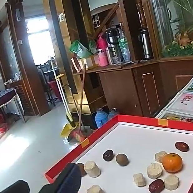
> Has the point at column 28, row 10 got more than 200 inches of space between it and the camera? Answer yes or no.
No.
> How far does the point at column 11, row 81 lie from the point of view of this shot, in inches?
167.2 inches.
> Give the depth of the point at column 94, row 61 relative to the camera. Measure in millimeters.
2114 millimeters.
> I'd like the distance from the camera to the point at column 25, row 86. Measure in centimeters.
375.0 centimeters.
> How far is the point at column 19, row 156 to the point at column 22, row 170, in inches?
16.4 inches.
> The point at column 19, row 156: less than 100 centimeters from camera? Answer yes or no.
No.
